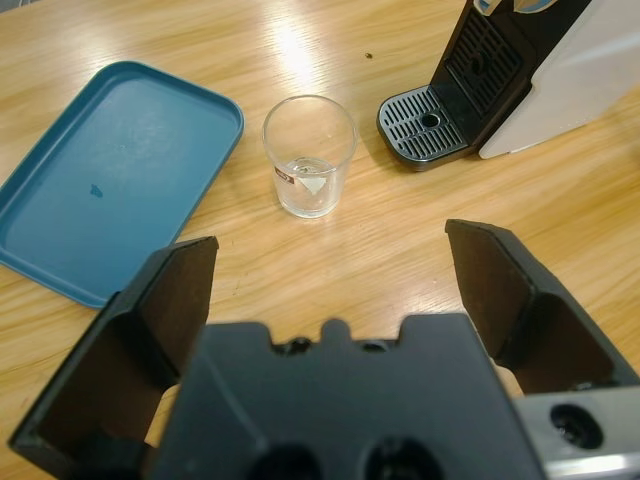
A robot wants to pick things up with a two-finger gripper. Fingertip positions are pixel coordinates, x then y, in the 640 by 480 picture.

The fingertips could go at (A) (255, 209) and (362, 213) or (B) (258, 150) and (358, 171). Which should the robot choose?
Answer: B

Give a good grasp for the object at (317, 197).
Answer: [[257, 149], [364, 157]]

